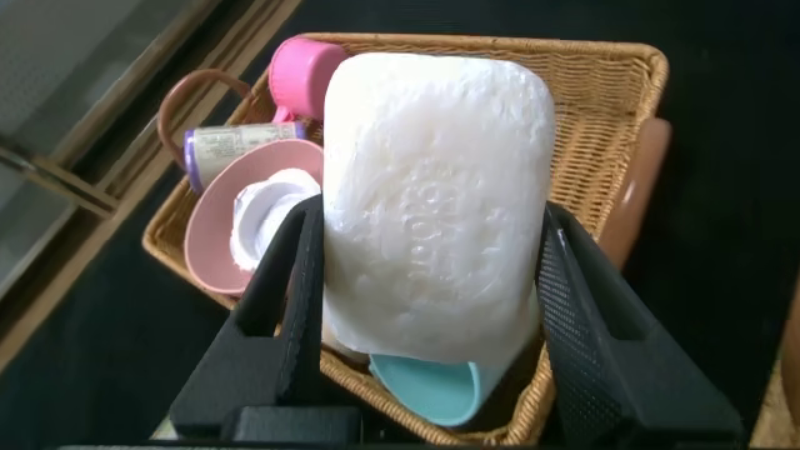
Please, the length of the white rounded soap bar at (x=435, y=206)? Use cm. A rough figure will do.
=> 9
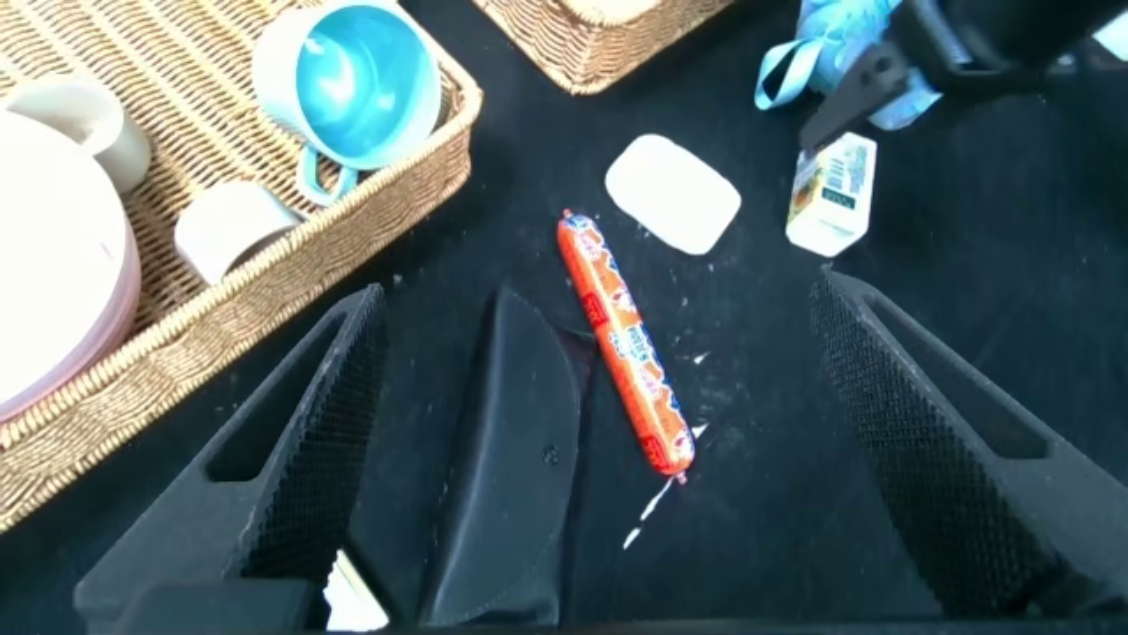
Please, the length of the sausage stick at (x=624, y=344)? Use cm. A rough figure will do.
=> 17
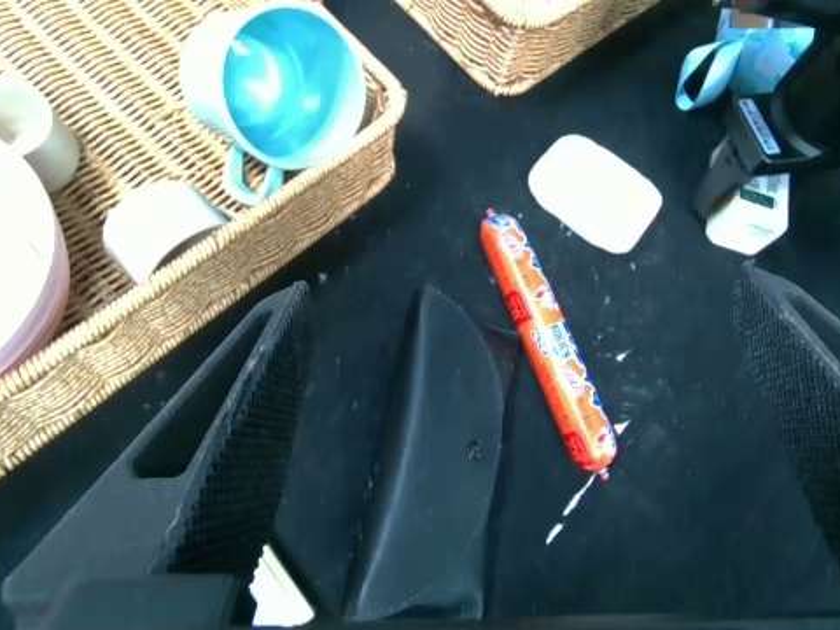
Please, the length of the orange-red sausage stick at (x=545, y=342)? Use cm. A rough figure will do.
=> 17
